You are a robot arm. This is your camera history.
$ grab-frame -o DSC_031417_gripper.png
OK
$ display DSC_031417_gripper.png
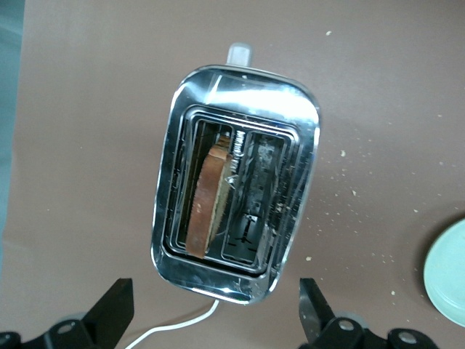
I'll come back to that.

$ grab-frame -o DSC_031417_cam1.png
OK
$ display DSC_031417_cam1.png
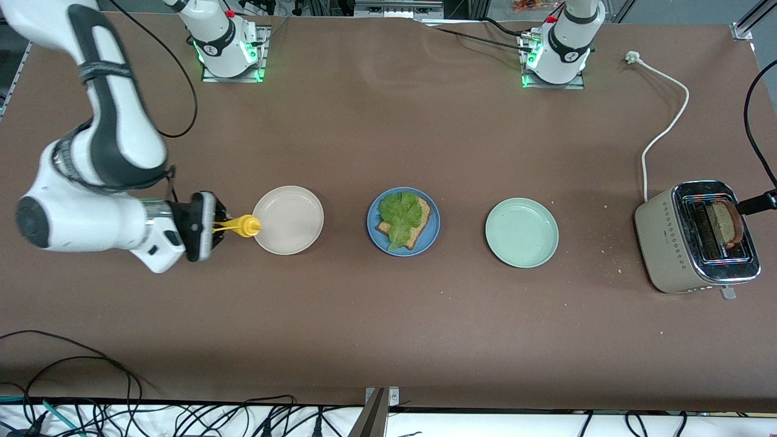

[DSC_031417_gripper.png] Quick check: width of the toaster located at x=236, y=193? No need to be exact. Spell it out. Six inches
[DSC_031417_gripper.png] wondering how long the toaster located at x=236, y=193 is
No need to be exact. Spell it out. Ten inches
